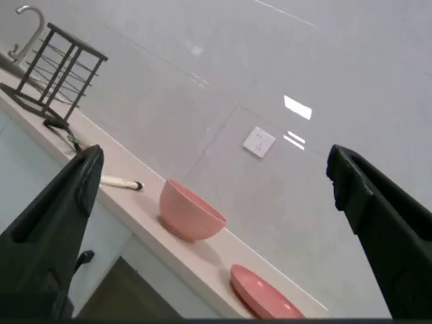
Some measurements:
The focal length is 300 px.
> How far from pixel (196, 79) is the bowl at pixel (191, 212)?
77.0 cm
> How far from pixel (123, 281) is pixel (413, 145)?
91.0 cm
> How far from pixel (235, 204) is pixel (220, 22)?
72.3 cm
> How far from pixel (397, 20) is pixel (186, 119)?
78.3 cm
